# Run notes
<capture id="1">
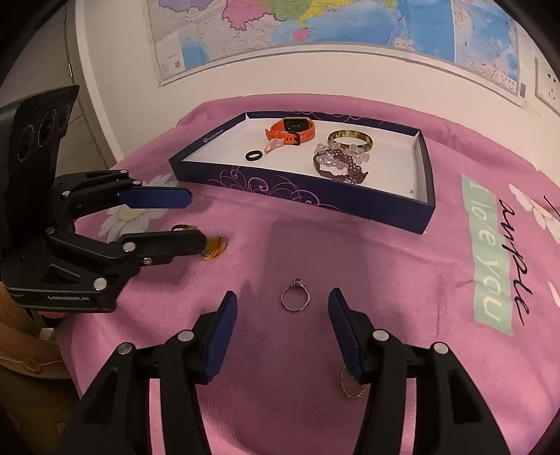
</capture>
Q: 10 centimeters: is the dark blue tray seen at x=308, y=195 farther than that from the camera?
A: Yes
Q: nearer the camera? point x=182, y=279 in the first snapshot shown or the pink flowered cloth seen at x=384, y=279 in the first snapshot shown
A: The pink flowered cloth seen at x=384, y=279 in the first snapshot shown
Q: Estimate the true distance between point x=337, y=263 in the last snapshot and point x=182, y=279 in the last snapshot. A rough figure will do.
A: 12 centimeters
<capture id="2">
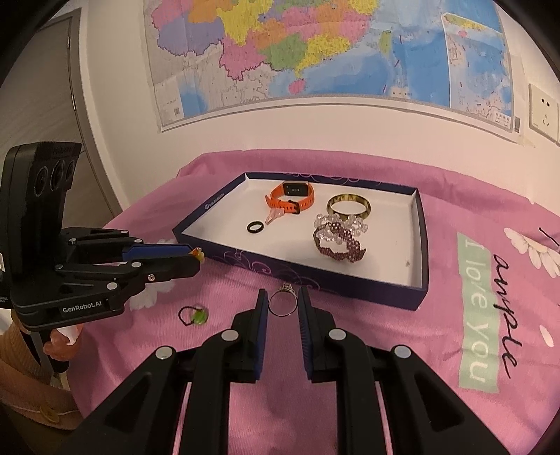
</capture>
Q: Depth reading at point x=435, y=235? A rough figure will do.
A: 23 centimeters
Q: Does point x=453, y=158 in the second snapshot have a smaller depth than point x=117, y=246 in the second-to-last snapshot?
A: No
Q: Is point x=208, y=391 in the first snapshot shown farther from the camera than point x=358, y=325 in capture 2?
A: No
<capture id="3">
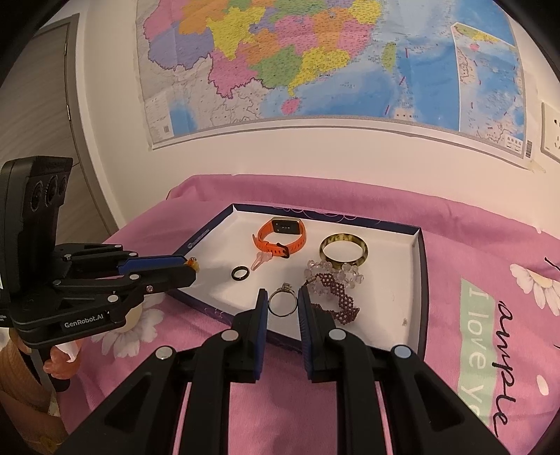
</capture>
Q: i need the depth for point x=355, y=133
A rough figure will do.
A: 30 centimeters
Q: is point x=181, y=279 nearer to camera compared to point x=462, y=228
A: Yes
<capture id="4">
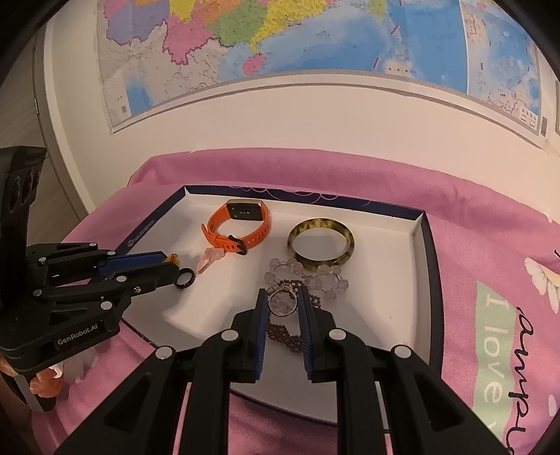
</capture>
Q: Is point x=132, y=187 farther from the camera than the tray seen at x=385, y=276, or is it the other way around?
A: Point x=132, y=187
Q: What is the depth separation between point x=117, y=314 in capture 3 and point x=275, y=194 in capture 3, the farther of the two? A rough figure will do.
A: 32 centimeters
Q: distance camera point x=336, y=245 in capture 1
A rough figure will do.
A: 16 centimeters
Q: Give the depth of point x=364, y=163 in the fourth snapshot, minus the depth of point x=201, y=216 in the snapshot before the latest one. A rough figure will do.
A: -16 centimeters
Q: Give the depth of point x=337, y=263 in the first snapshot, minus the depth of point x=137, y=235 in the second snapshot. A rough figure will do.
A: -18 centimeters
